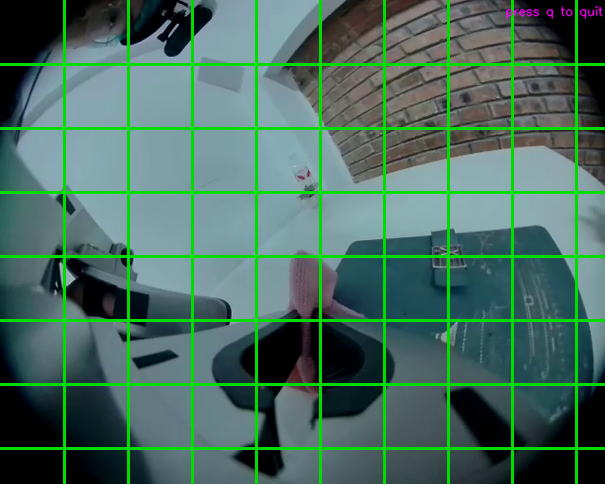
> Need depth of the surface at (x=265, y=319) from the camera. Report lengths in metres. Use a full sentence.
Seen from the camera, the surface at (x=265, y=319) lies at a depth of 0.086 m.
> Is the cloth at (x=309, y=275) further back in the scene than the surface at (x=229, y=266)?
no
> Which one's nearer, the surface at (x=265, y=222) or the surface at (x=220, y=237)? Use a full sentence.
The surface at (x=265, y=222) and the surface at (x=220, y=237) differ in depth, and the closer of them is the surface at (x=220, y=237).
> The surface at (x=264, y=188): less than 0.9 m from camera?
yes
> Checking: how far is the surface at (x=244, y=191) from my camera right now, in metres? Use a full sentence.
From the lens, the surface at (x=244, y=191) is about 0.524 m away.
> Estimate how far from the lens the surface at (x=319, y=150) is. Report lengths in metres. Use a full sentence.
The surface at (x=319, y=150) is at a depth of 0.589 m.
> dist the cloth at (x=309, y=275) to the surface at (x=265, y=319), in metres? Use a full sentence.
The distance from the cloth at (x=309, y=275) to the surface at (x=265, y=319) is 0.043 m.
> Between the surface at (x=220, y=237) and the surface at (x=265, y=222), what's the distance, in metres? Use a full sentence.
The distance from the surface at (x=220, y=237) to the surface at (x=265, y=222) is 0.182 m.
